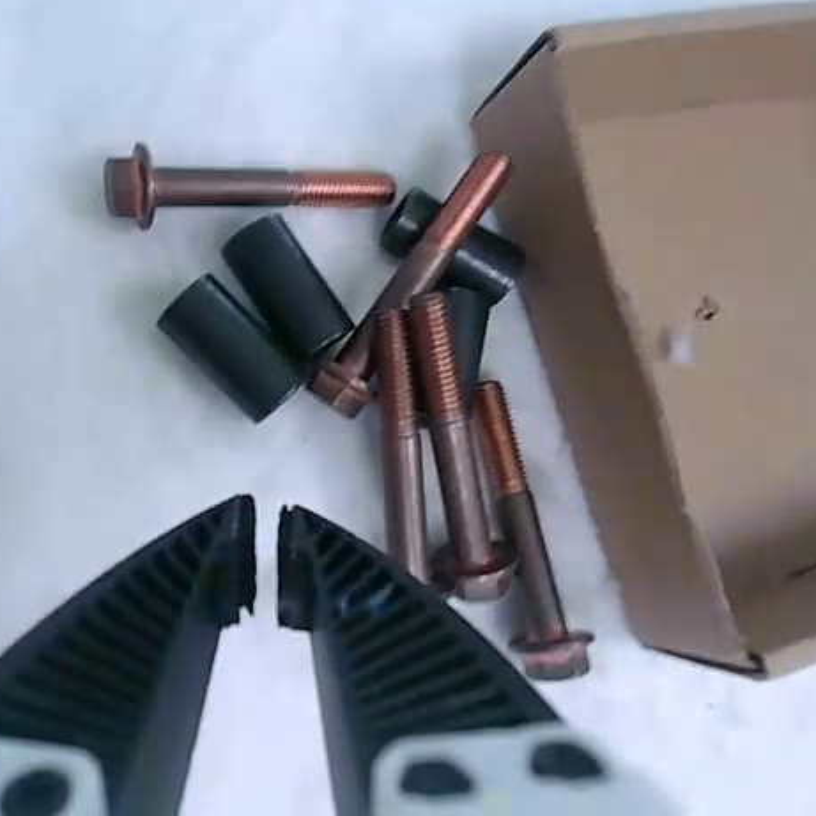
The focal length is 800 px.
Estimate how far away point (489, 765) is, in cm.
7.4
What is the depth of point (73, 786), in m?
0.072
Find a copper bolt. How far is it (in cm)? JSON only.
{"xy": [137, 186], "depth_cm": 18.9}
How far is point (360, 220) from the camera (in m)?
0.220
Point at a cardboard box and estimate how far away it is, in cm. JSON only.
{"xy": [677, 200], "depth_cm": 24.4}
